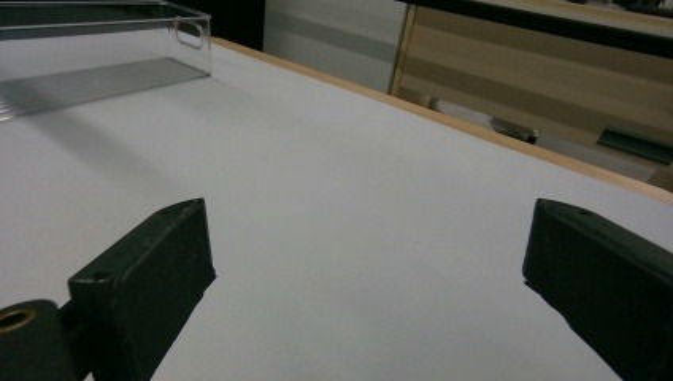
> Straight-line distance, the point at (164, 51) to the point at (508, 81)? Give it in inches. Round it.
50 inches
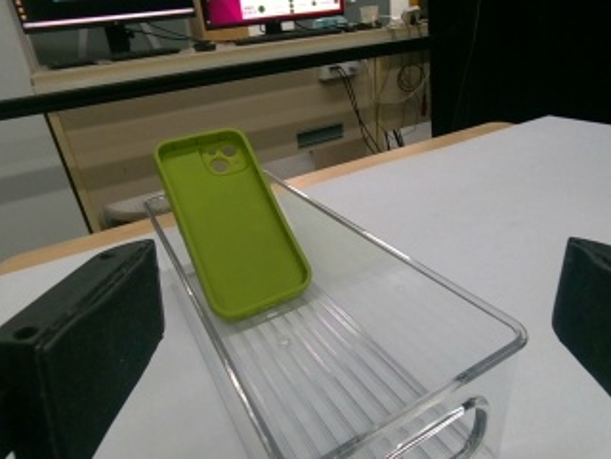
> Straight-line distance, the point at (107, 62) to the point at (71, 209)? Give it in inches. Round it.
20 inches
